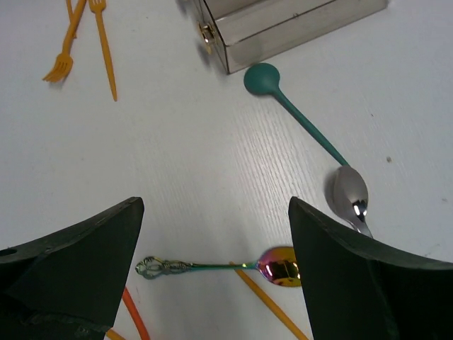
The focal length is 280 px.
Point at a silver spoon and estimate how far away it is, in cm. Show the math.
Pixel: (348, 194)
Opposite edges: (334, 204), (367, 200)
Size in pixels = √((367 − 334)² + (204 − 200)²) = 33 px
Physical size ≈ 3.6 cm
Distance from the camera = focal length × physical size / size in pixels = 280 × 3.6 / 33 = 30.5 cm
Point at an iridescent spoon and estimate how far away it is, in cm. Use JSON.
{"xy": [233, 265], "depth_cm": 31.0}
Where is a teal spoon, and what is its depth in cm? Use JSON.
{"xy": [290, 105], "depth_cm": 32.8}
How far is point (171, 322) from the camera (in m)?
0.307
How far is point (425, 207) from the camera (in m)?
0.307
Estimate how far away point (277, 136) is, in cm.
33.0
